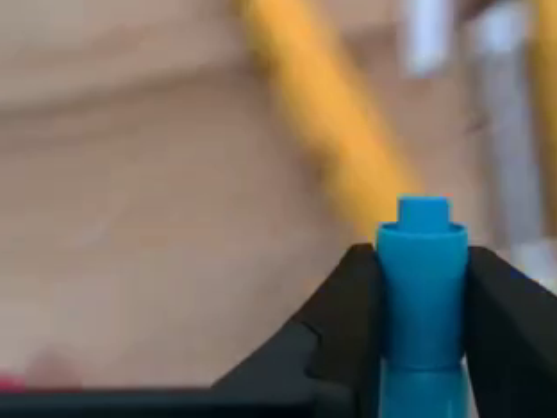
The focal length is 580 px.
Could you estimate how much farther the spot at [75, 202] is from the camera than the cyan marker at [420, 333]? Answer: 6.1 centimeters
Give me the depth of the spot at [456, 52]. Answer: 14.6 centimeters
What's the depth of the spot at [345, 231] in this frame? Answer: 14.7 centimeters
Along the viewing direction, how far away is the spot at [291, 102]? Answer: 13.8 centimeters
